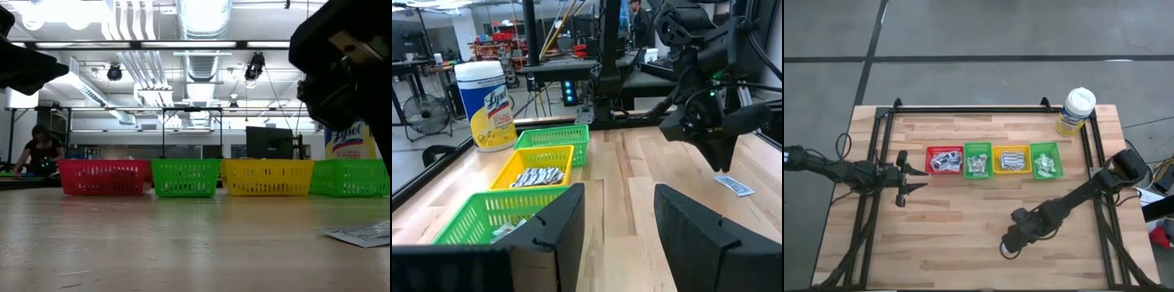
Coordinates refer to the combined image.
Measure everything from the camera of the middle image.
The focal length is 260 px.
Can you tell me the distance from the gripper's fingers to the packet near <734, 185>?
44.5 centimetres.
